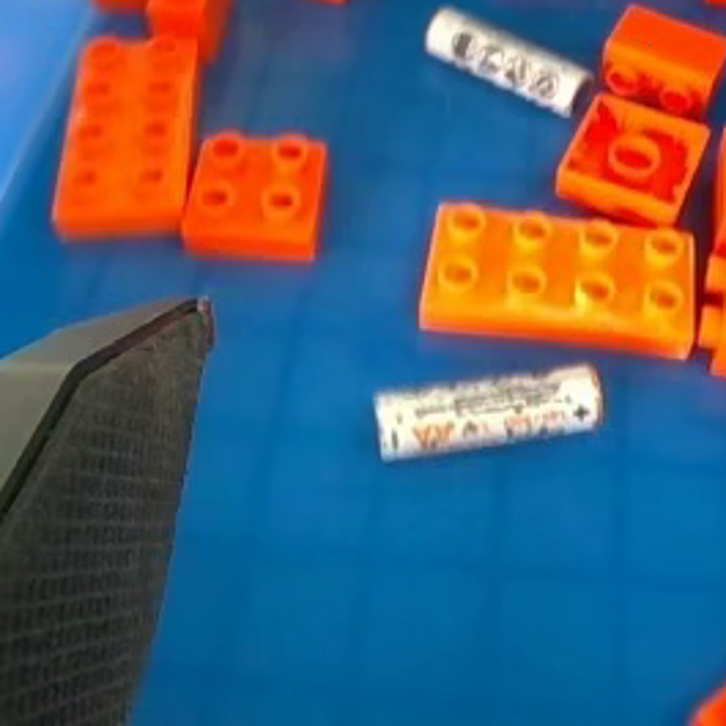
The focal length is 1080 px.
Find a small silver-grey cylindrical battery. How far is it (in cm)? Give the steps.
Pixel: (461, 42)
Edges: (429, 24), (580, 95)
Size in pixels = √((580 - 429)² + (95 - 24)²) = 167 px
Physical size ≈ 4.5 cm
Depth = focal length × physical size / size in pixels = 1080 × 4.5 / 167 = 29.1 cm
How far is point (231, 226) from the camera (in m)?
0.244
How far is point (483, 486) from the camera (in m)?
0.217
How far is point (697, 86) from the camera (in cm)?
27.4
